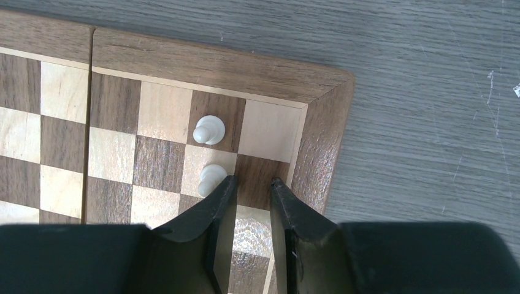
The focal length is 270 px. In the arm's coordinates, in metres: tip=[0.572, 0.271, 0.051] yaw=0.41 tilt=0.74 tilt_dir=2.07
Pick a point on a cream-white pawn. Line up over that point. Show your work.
Cream-white pawn: at (210, 128)
Going straight down, the gripper lands at: (251, 181)
Offset right in the picture ≈ -0.020 m
Offset up in the picture ≈ 0.030 m
Picture right, in the arm's axes = (cos(yaw), sin(yaw)) = (cos(0.41), sin(0.41)) = (0.917, 0.399)
Picture up, in the arm's axes = (-sin(yaw), cos(yaw)) = (-0.399, 0.917)
Move = offset right * picture right + offset up * picture up = -0.020 * (0.917, 0.399) + 0.030 * (-0.399, 0.917) = (-0.030, 0.020) m
New position = tip + move = (0.572, 0.271) + (-0.030, 0.020) = (0.542, 0.291) m
Distance to move = sqrt((-0.030)^2 + 0.020^2) = 0.036 m
Already lined up (within 0.02 m)? 0.036 >= 0.02, so no
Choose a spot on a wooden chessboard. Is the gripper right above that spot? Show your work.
Wooden chessboard: at (103, 158)
Going straight down, the gripper lands at: (251, 181)
Offset right in the picture ≈ -0.088 m
Offset up in the picture ≈ 0.012 m
Picture right, in the arm's axes = (cos(yaw), sin(yaw)) = (cos(0.41), sin(0.41)) = (0.917, 0.399)
Picture up, in the arm's axes = (-sin(yaw), cos(yaw)) = (-0.399, 0.917)
Move = offset right * picture right + offset up * picture up = -0.088 * (0.917, 0.399) + 0.012 * (-0.399, 0.917) = (-0.085, -0.024) m
New position = tip + move = (0.572, 0.271) + (-0.085, -0.024) = (0.487, 0.247) m
Distance to move = sqrt((-0.085)^2 + (-0.024)^2) = 0.088 m
Lined up (within 0.02 m)? 0.088 >= 0.02, so no
